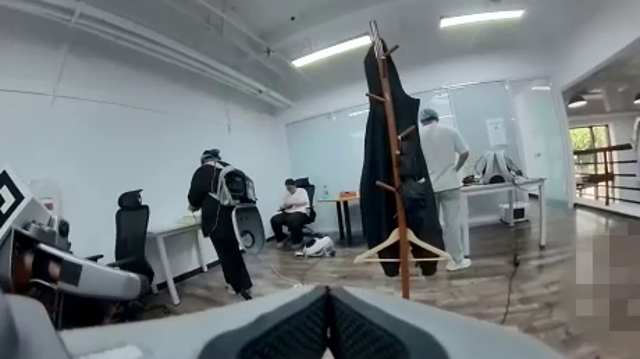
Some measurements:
<question>Which is nearer to the camera, would you say: the wooden coat stand at column 405, row 234 or the backpack at column 234, row 188?</question>
<answer>I'd say the wooden coat stand.</answer>
<question>I'm curious how wide the backpack at column 234, row 188 is. I need it in centimetres.</question>
<answer>Just about 40.9 cm.</answer>
<question>Please tell me the depth of the long black coat at column 377, row 202 as seen from the camera. I need it in centimetres.</question>
<answer>I'd say 96.5 cm.</answer>
